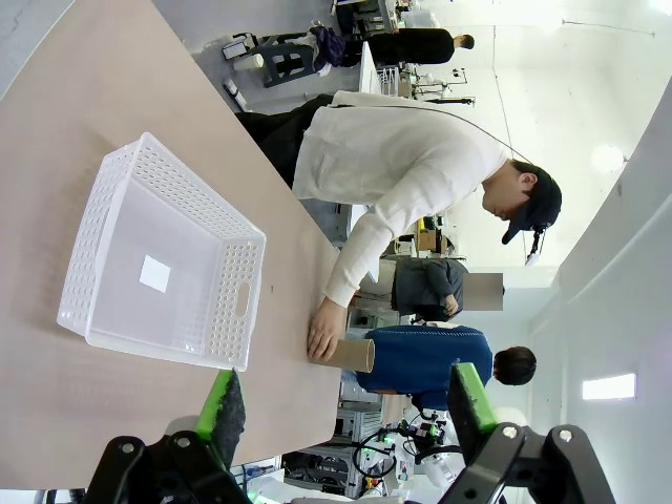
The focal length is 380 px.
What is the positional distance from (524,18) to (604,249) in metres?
2.633

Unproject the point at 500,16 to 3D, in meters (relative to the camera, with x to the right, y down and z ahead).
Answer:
(1.801, -2.639, 3.310)

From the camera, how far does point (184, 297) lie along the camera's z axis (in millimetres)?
500

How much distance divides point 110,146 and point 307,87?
268.2 centimetres

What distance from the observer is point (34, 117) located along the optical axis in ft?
0.863

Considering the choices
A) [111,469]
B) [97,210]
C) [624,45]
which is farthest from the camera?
[624,45]

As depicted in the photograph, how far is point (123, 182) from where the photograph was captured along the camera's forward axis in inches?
12.25

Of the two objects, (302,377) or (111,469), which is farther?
(302,377)

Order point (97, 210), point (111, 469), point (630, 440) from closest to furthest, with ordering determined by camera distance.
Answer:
point (111, 469)
point (97, 210)
point (630, 440)

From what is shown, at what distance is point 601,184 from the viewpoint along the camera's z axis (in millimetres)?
3370

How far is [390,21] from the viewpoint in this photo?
8.662 ft

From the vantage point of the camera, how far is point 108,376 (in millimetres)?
360

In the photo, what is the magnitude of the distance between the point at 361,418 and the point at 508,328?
269.4 cm

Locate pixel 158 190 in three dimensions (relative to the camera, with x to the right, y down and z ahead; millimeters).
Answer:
(-222, -83, 436)

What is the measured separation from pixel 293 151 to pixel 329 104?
0.578 feet

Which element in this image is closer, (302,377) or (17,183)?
(17,183)

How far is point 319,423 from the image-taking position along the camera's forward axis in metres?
1.001

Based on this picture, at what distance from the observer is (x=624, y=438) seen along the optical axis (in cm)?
180.5

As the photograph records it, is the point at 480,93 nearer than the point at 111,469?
No

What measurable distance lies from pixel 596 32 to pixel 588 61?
0.406 m

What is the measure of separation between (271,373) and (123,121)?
547mm

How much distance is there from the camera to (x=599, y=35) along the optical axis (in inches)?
116.38

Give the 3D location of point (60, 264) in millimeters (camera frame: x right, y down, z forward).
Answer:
(-272, 7, 307)
